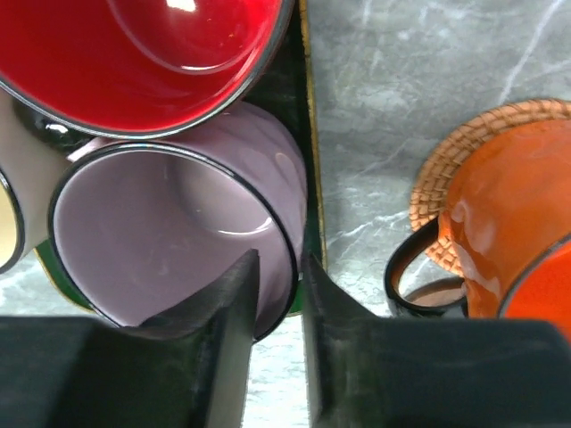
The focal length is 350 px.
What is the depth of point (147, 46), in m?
0.163
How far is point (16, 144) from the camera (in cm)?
11.1
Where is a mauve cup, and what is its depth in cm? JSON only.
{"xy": [152, 218], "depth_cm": 17.2}
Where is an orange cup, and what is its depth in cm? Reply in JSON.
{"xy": [504, 218], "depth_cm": 12.2}
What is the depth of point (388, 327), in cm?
3.3
